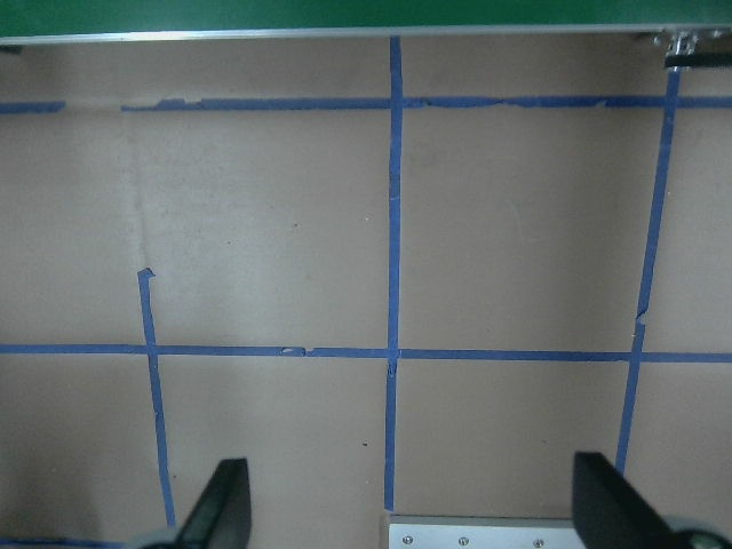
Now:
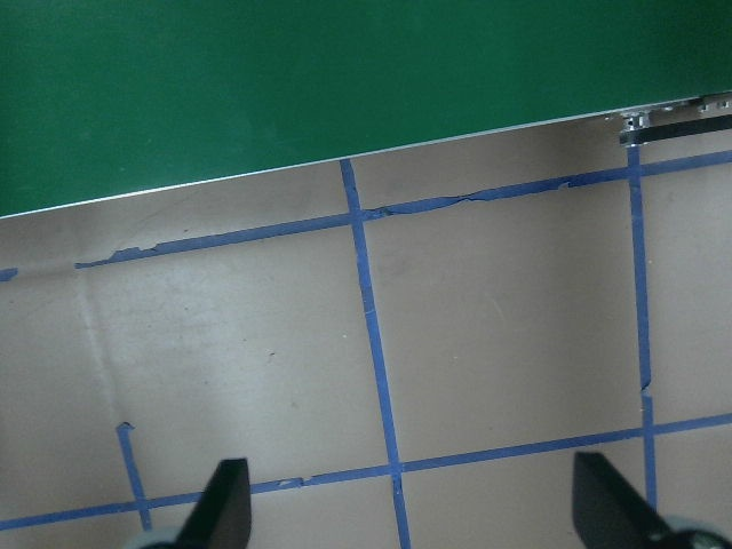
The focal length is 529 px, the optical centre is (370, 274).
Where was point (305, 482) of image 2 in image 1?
[307, 352]
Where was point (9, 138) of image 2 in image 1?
out of view
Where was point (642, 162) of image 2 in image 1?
[680, 93]
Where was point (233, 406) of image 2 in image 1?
[251, 269]
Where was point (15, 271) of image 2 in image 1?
[63, 104]
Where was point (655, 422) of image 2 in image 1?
[644, 349]
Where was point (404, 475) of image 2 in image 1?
[400, 361]
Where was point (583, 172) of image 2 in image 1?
[623, 93]
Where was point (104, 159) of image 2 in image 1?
out of view
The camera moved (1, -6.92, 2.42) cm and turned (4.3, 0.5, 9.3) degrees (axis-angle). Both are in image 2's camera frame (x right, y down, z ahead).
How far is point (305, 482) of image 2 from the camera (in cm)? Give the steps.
Same point in image 1: (307, 352)
Lens distortion: small
Corrected for the turn = (307, 352) rotated by (-4.3, -0.5, -9.3) degrees = (318, 403)
Shift in y = 403 - 482 = -79 px
Pixels from centre = 403 - 274 = 129 px
Depth = (focal length × move down - pixels from centre × move ahead) / shift = (529 × (-6.92) - 129 × 2.42) / (-79) = (-3660.68 - 312.18) / (-79) = -3972.86 / (-79) = 50.3 cm
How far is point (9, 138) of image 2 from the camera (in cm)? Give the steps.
Same point in image 1: out of view, so can't triangulate
Depth by eye ≈ 37.3 cm
